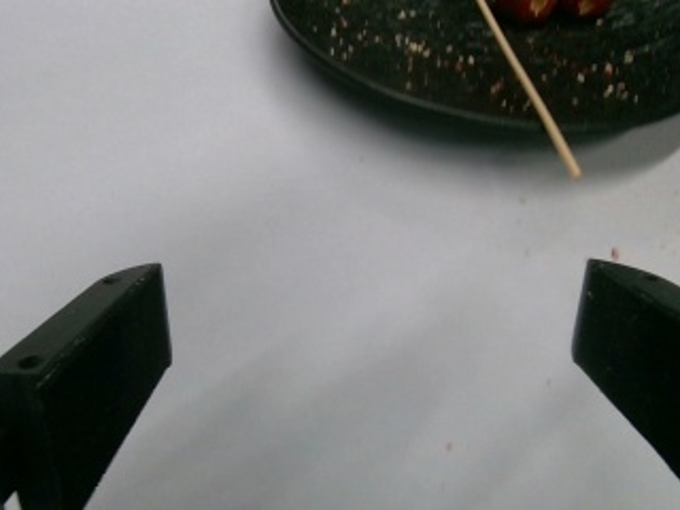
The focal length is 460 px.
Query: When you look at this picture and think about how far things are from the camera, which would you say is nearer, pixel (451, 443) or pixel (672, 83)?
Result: Pixel (451, 443).
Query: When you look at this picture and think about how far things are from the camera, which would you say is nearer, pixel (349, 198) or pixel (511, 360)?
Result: Pixel (511, 360).
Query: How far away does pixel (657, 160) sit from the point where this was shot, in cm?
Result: 18.8 centimetres.
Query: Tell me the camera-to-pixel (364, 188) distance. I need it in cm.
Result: 17.0 centimetres.
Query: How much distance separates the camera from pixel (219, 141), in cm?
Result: 18.0 centimetres.
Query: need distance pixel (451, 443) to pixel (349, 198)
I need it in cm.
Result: 8.7 centimetres.
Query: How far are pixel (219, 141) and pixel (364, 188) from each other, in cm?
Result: 6.1 centimetres.
